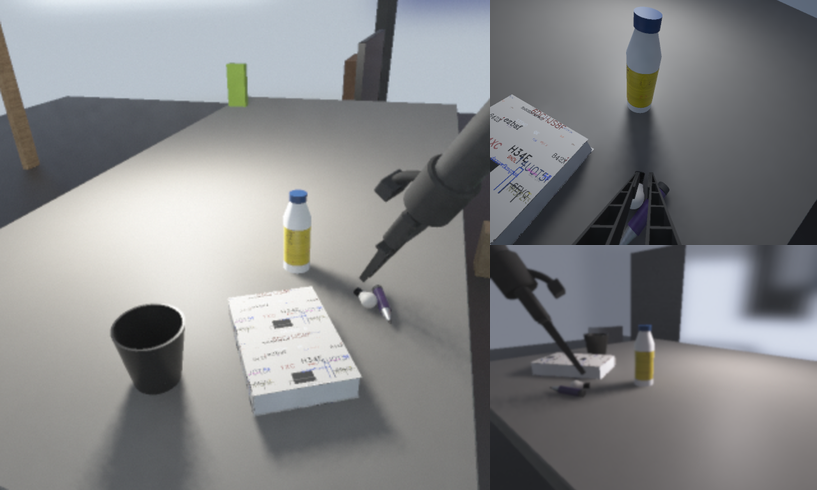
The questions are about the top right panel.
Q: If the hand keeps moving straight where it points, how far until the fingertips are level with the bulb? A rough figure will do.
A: 1 cm
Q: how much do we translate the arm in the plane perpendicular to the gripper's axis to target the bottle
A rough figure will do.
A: left 0 cm and up 14 cm
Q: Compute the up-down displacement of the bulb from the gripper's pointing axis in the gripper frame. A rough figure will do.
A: down 2 cm
